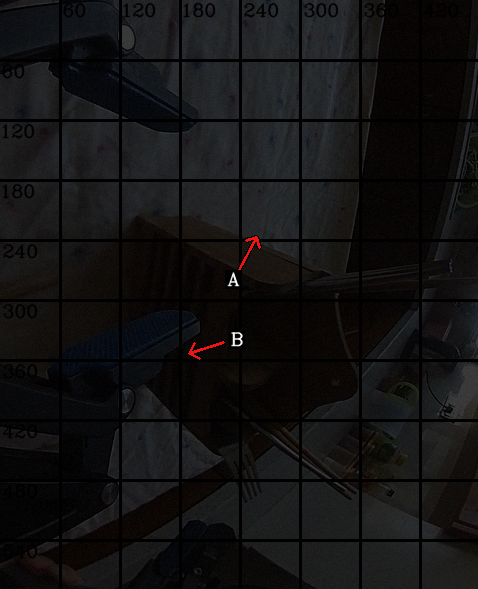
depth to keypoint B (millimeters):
236
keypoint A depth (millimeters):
373
